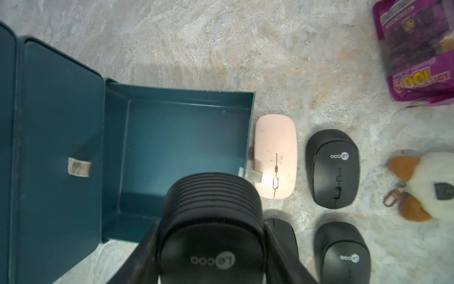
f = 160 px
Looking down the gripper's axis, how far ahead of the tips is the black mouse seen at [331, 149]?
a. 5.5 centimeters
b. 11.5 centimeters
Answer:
b.
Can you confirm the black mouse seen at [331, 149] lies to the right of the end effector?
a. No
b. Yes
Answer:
b.
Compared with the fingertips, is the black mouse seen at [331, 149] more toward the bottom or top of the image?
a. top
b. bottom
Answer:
a.
